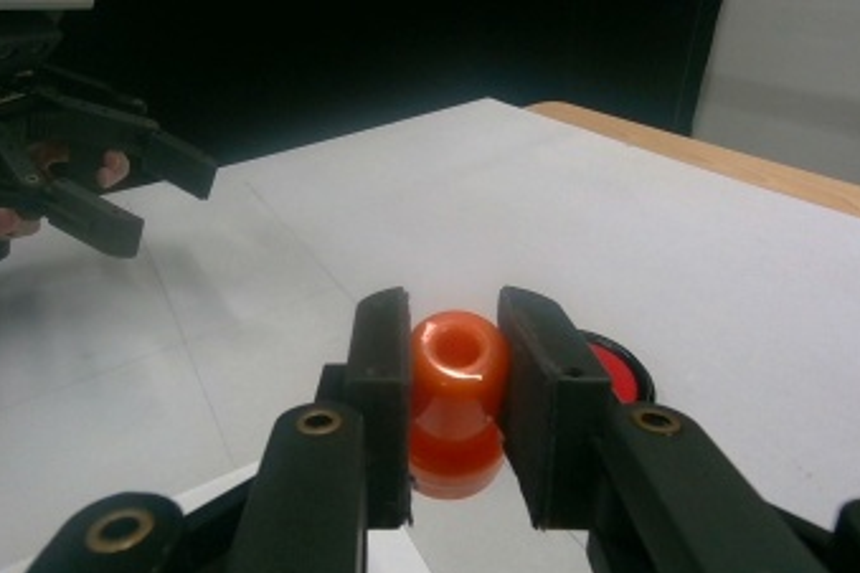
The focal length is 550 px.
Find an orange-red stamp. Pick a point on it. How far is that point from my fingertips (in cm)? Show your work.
Where the fingertips would meet: at (448, 345), depth ≈ 11.2 cm
Orange-red stamp: at (455, 379), depth ≈ 9.1 cm
Ahead = object depth - fingertip depth = 9.1 - 11.2 = -2.1 cm
Right of the fingertips ≈ 0.0 cm
Down from the fingertips ≈ 0.4 cm
Total distance = √(ahead² + right² + down²) = √((-2.1)² + 0.0² + 0.4²) = 2.1 cm
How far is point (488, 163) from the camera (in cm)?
45.9
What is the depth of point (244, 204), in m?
0.430
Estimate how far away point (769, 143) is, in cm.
146.8
